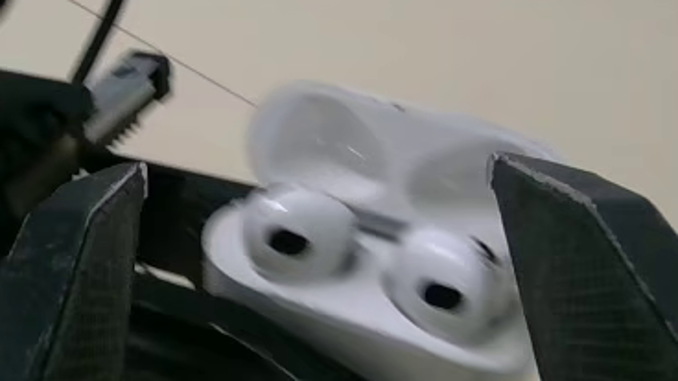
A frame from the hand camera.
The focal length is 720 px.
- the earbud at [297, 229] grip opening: 1.8 centimetres
